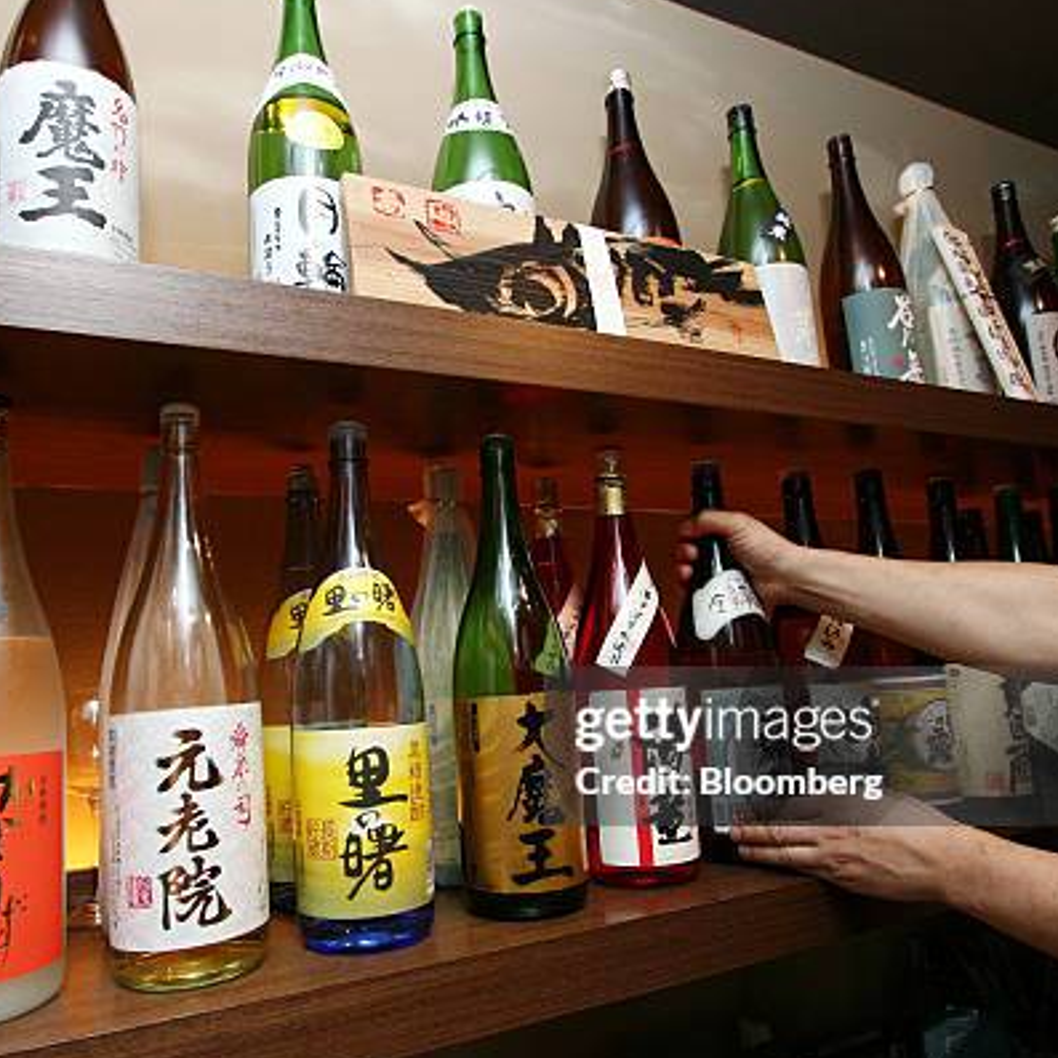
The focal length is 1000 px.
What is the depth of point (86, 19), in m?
0.934
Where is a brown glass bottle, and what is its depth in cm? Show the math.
Position in the image: (864, 283)
Edges: (835, 137), (880, 374)
Size in pixels = √((880 - 835)² + (374 - 137)²) = 241 px
True size ≈ 34.7 cm
Distance = focal length × true size / size in pixels = 1000 × 34.7 / 241 = 144.0 cm
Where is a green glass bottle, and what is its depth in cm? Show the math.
Position in the image: (513, 723)
Edges: (497, 435), (529, 915)
Size in pixels = √((529 - 497)² + (915 - 435)²) = 481 px
True size ≈ 38.6 cm
Distance = focal length × true size / size in pixels = 1000 × 38.6 / 481 = 80.2 cm
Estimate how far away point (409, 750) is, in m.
0.730
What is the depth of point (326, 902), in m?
0.704
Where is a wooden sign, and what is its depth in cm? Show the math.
Position in the image: (550, 273)
Edges: (347, 230), (768, 321)
Size in pixels = √((768 - 347)² + (321 - 230)²) = 431 px
True size ≈ 36.5 cm
Distance = focal length × true size / size in pixels = 1000 × 36.5 / 431 = 84.7 cm
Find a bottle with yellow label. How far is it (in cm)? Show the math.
Position in the image: (361, 742)
Edges: (350, 422), (366, 950)
Size in pixels = √((366 - 350)² + (950 - 422)²) = 528 px
True size ≈ 38.0 cm
Distance = focal length × true size / size in pixels = 1000 × 38.0 / 528 = 72.0 cm
